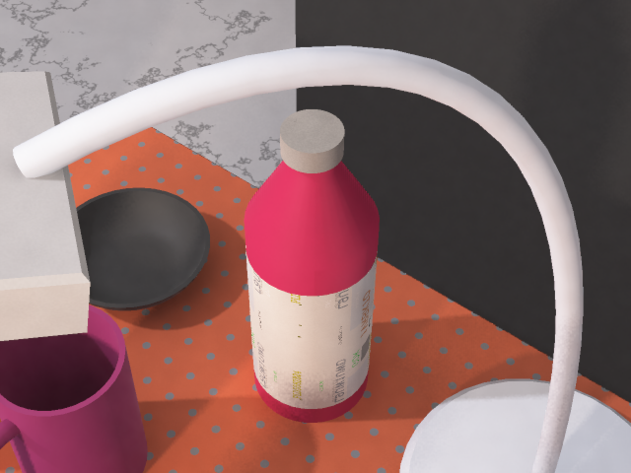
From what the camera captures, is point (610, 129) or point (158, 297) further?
point (610, 129)

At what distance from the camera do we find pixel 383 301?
0.677m

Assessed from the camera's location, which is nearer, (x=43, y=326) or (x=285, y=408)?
(x=43, y=326)

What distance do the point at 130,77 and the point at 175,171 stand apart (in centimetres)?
107.0

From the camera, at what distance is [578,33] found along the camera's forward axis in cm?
79.4

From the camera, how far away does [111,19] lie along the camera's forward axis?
1.885 meters

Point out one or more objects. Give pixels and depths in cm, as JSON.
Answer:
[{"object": "bowl", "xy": [141, 246], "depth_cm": 70.1}]

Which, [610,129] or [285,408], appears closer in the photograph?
[285,408]

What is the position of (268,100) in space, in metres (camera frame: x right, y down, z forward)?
(-0.077, -0.225, 1.743)

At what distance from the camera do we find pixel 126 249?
699mm

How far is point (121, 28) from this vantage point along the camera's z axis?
6.130 ft

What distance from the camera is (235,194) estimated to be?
2.424ft

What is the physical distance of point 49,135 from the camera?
29.8 centimetres

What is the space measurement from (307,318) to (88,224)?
22.0 cm

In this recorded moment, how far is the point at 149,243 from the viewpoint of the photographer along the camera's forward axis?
70.3 centimetres

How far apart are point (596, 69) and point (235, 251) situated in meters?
0.316

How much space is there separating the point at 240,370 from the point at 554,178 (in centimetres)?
31.7

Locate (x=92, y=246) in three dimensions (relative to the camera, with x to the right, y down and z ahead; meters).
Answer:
(-0.147, 0.007, 0.697)
